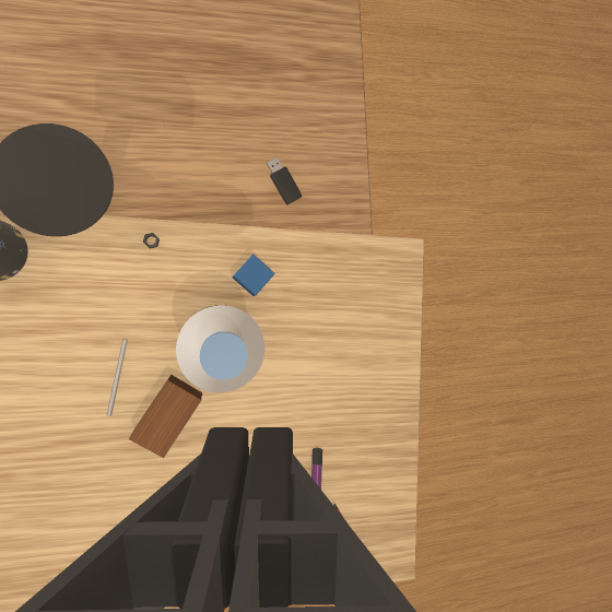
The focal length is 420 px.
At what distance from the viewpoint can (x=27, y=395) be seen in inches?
14.53

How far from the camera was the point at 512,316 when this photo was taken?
1.298m

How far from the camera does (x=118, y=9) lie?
0.388 meters

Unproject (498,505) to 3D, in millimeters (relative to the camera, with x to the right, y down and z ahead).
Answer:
(595, 615, 1287)

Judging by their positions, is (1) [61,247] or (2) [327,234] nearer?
(1) [61,247]

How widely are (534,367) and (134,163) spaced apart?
1.322 meters

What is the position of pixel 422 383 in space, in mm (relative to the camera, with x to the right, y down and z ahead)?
(342, 227, 1226)

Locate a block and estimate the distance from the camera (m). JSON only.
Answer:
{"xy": [166, 416], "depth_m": 0.364}

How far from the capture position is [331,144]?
1.429ft

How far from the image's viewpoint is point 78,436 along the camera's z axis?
1.242ft

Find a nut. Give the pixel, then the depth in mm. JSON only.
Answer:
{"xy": [151, 235], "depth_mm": 387}

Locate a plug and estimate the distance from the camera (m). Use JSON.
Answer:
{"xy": [283, 181], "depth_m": 0.415}

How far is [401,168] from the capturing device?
1.211 m

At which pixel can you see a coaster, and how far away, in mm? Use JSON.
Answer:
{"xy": [54, 179], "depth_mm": 370}

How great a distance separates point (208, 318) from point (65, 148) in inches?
8.78

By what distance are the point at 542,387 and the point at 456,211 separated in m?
0.624

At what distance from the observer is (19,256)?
1.146 ft

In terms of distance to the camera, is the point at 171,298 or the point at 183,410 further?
the point at 171,298

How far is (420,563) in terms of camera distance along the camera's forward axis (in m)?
1.225

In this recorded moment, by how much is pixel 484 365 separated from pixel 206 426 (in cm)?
108.4

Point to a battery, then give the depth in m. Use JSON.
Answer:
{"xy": [317, 466], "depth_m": 0.420}

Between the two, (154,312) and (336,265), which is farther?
(336,265)

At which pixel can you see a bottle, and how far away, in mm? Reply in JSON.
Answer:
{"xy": [220, 349], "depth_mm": 264}
